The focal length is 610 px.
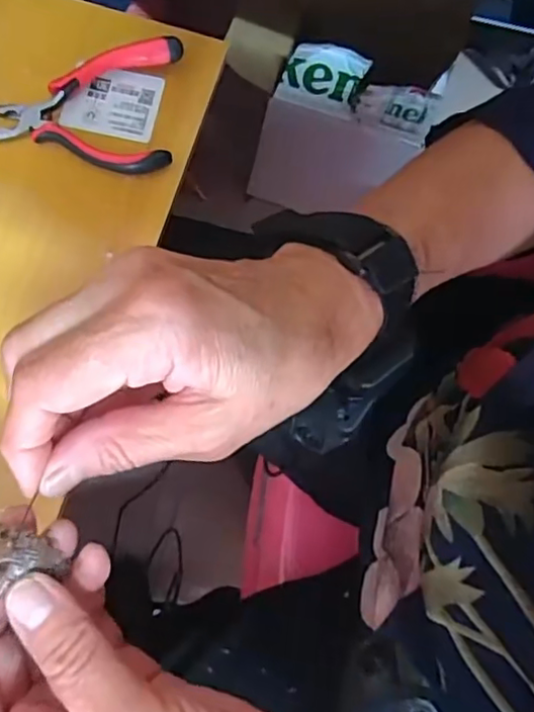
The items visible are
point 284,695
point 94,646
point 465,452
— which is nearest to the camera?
point 94,646

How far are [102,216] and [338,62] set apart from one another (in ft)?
1.36

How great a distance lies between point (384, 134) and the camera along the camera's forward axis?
0.70 meters

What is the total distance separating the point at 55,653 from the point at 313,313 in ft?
0.43

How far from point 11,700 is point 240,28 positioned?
68.4cm

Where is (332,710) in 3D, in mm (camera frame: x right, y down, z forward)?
(35, 209, 395)

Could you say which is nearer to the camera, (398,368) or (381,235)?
(381,235)

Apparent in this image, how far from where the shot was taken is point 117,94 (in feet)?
1.22

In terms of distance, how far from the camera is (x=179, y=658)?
16.73 inches

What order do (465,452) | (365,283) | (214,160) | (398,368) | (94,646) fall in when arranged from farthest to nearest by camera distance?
1. (214,160)
2. (465,452)
3. (398,368)
4. (365,283)
5. (94,646)

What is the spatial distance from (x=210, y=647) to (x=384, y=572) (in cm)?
14.7

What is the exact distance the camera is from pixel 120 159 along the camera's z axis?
34.9 cm

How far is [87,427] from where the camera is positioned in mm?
196

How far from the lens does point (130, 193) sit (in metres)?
0.36

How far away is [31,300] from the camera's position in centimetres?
32.9

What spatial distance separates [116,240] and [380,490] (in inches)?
11.52

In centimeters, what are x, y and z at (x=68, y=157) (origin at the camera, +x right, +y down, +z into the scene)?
(-12.2, -12.3, 35.3)

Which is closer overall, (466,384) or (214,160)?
(466,384)

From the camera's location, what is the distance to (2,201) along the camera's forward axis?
0.34 m

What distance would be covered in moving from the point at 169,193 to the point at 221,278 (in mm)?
182

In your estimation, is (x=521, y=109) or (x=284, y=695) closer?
(x=521, y=109)

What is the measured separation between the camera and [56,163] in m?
0.35

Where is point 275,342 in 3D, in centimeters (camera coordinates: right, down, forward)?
(0.2, -0.5, 19.7)
